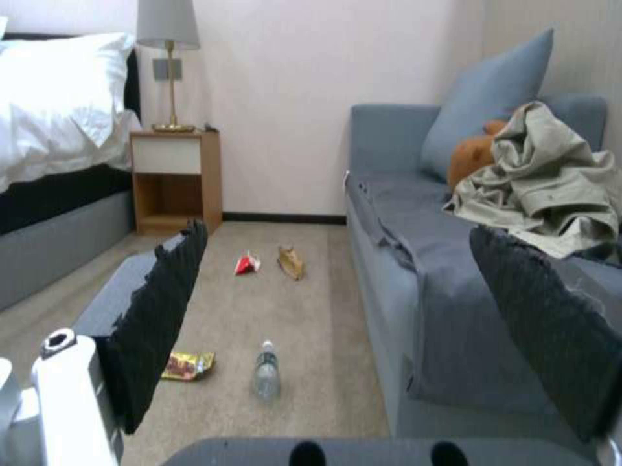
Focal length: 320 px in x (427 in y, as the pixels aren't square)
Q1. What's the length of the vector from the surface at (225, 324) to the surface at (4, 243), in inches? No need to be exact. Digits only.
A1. 30

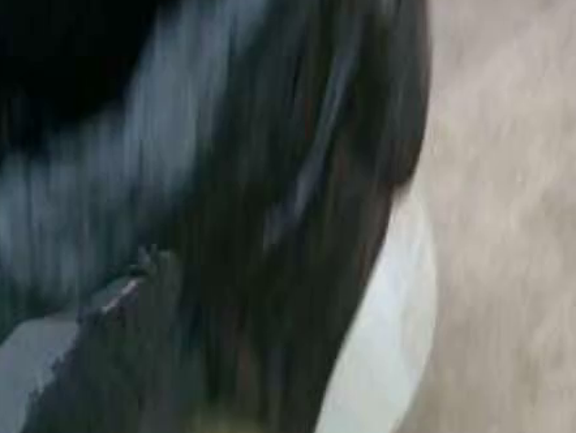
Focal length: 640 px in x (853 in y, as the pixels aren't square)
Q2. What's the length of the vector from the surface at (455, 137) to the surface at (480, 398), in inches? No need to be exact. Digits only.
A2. 11

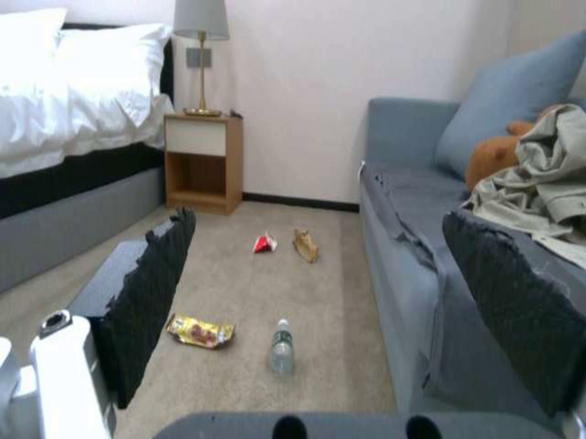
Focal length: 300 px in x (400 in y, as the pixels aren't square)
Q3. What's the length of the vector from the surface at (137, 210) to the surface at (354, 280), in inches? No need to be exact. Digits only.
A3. 47

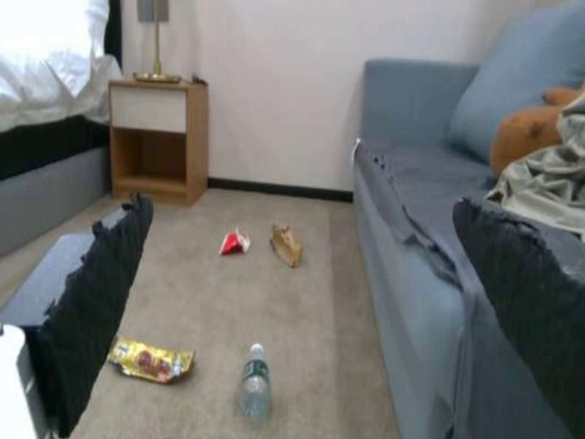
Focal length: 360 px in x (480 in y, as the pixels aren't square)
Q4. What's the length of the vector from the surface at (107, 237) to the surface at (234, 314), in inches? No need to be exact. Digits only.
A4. 38

